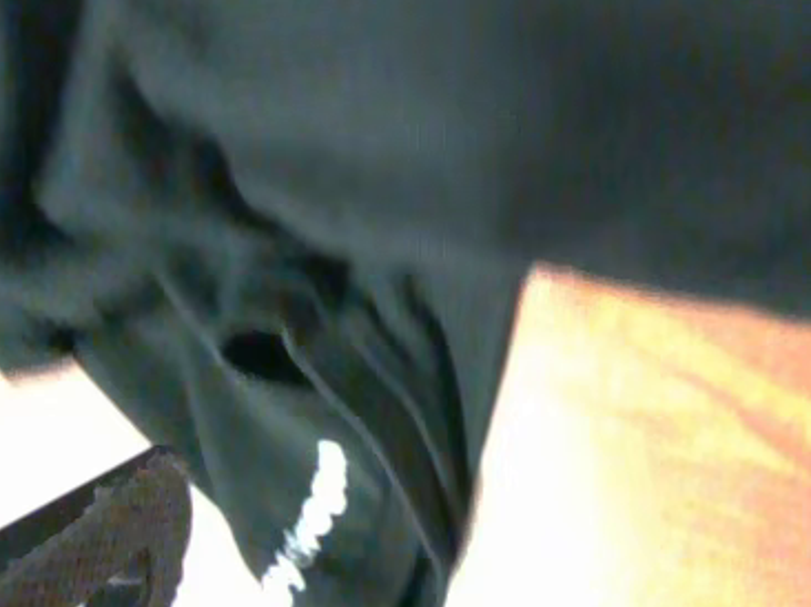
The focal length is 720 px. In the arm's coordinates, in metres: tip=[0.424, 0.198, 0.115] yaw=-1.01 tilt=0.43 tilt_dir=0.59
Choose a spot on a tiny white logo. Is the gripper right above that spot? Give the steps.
Tiny white logo: pixel (284, 583)
Spot straight below the gripper: (518, 362)
Gap right in the picture ≈ -0.073 m
Gap up in the picture ≈ -0.071 m
Picture right, in the arm's axes = (cos(yaw), sin(yaw)) = (cos(-1.01), sin(-1.01)) = (0.532, -0.847)
Picture up, in the arm's axes = (-sin(yaw), cos(yaw)) = (0.847, 0.532)
Move = gap right · picture right + gap up · picture up = -0.073 · (0.532, -0.847) + (-0.071) · (0.847, 0.532) = (-0.099, 0.024) m
Goal = tip + move = (0.424, 0.198) + (-0.099, 0.024) = (0.325, 0.222) m
Distance to move = √((-0.099)² + 0.024²) = 0.102 m
Lined up (within 0.02 m)? 0.102 ≥ 0.02, so no
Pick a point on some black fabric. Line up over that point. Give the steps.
Black fabric: pixel (255, 89)
Spot straight below the gripper: (518, 362)
Gap right in the picture ≈ -0.081 m
Gap up in the picture ≈ 0.082 m
Picture right, in the arm's axes = (cos(yaw), sin(yaw)) = (cos(-1.01), sin(-1.01)) = (0.532, -0.847)
Picture up, in the arm's axes = (-sin(yaw), cos(yaw)) = (0.847, 0.532)
Move = gap right · picture right + gap up · picture up = -0.081 · (0.532, -0.847) + 0.082 · (0.847, 0.532) = (0.026, 0.112) m
Goal = tip + move = (0.424, 0.198) + (0.026, 0.112) = (0.450, 0.310) m
Distance to move = √(0.026² + 0.112²) = 0.115 m
Lined up before moving (within 0.02 m)? 0.115 ≥ 0.02, so no
